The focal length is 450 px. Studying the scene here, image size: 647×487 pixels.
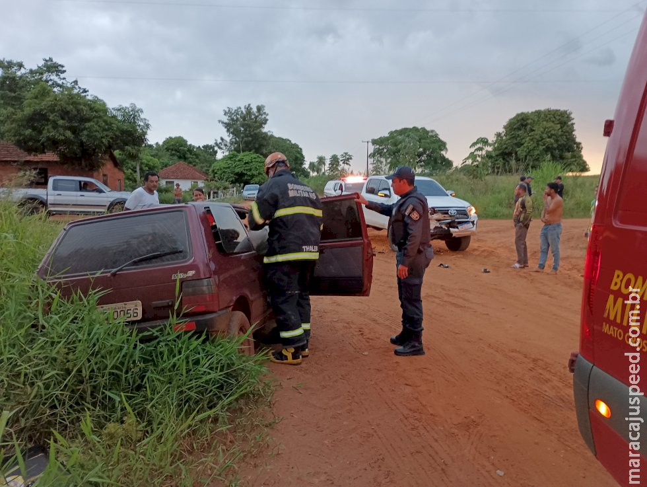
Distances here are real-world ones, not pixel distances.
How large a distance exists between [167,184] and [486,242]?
47392mm

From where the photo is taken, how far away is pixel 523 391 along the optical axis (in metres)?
3.83

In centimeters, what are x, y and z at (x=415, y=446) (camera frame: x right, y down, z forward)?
(62, 137, 307)

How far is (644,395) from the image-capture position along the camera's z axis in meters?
1.62

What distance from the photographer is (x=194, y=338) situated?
3314 mm

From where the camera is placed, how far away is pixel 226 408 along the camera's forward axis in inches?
126

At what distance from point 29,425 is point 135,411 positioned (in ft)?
2.08

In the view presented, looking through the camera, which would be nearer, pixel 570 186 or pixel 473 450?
pixel 473 450

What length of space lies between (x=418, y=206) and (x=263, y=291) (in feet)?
5.84

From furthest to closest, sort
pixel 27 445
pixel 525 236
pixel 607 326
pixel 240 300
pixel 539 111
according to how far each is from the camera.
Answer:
pixel 539 111 > pixel 525 236 > pixel 240 300 > pixel 27 445 > pixel 607 326

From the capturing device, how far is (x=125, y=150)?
88.8 ft

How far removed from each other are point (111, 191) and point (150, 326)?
17.6m

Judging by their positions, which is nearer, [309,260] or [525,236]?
[309,260]

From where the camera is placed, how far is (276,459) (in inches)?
116

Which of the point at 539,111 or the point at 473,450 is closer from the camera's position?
the point at 473,450

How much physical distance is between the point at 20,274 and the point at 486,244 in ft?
38.6

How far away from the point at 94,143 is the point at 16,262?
23.0m

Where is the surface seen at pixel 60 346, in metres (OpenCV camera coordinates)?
(-1.75, 0.68, 3.02)

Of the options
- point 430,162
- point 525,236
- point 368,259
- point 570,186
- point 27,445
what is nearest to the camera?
point 27,445

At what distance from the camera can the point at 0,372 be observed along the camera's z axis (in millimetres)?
2971

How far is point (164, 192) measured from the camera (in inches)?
1517

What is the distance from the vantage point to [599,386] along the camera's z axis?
1.89 m

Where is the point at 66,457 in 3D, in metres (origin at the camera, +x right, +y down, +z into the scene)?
(-1.46, 1.21, 2.57)
